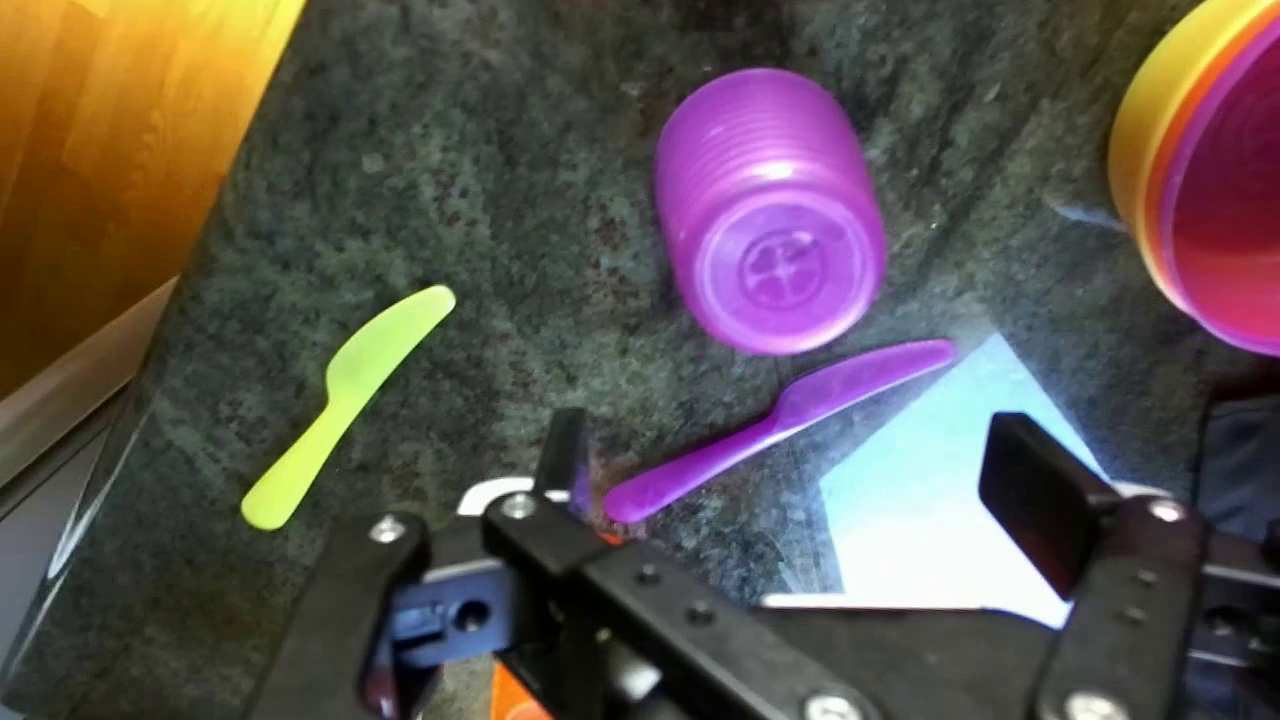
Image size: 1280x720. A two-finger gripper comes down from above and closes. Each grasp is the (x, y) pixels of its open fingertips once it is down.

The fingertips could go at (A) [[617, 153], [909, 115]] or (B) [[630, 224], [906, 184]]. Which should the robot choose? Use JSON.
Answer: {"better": "B", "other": "slips"}

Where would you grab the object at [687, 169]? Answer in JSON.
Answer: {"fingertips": [[639, 250], [902, 167]]}

